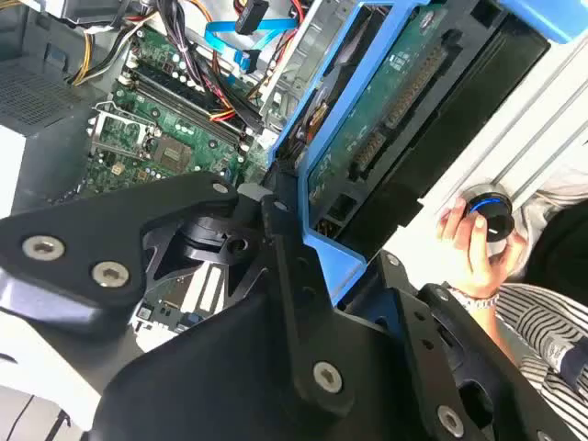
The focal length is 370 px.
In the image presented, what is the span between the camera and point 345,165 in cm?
12.4

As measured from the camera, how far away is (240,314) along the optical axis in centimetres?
7.5

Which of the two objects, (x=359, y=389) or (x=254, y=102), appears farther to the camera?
(x=254, y=102)

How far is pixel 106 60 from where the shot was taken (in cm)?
39.6

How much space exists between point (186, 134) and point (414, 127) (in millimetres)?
372

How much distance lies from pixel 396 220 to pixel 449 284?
44.7 cm

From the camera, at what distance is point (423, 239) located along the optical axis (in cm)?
53.3

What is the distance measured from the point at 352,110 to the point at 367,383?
0.094 metres

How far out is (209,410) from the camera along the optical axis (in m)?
0.056

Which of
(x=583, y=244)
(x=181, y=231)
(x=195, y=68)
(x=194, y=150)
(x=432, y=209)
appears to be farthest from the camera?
(x=583, y=244)

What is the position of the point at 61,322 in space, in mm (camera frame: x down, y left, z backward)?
(17, 39, -60)

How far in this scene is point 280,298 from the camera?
7.6cm

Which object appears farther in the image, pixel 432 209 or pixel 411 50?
pixel 432 209

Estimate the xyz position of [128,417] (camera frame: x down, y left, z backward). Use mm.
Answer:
(27, 23, -50)

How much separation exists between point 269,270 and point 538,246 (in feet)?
2.797

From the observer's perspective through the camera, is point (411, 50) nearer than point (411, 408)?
No

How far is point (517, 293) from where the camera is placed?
76.2cm

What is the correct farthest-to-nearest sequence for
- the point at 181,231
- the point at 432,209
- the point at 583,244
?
the point at 583,244, the point at 432,209, the point at 181,231

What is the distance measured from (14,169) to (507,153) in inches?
21.34

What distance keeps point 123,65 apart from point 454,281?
49.3cm

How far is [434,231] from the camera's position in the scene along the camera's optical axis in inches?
20.54

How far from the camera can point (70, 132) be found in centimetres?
37.9

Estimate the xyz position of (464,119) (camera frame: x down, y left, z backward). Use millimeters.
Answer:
(-31, -54, -114)
